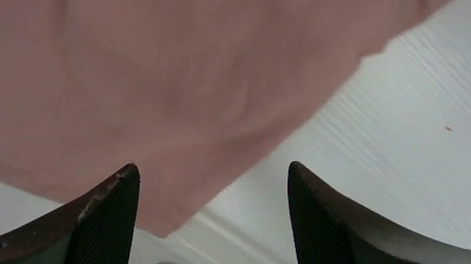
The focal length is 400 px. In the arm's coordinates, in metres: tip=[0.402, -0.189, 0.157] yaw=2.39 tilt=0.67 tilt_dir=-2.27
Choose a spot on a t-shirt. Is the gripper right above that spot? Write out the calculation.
T-shirt: pixel (177, 28)
Going straight down, the gripper lands at: (219, 105)
Error right in the image: about -0.029 m
Error up in the image: about 0.055 m
Image right, in the arm's axes = (cos(yaw), sin(yaw)) = (cos(2.39), sin(2.39)) = (-0.731, 0.683)
Image up, in the arm's axes = (-sin(yaw), cos(yaw)) = (-0.683, -0.731)
Move = error right * image right + error up * image up = -0.029 * (-0.731, 0.683) + 0.055 * (-0.683, -0.731) = (-0.016, -0.060) m
New position = tip + move = (0.402, -0.189) + (-0.016, -0.060) = (0.386, -0.249) m
Distance to move = sqrt((-0.016)^2 + (-0.060)^2) = 0.062 m
Lined up (within 0.02 m)? 0.062 >= 0.02, so no
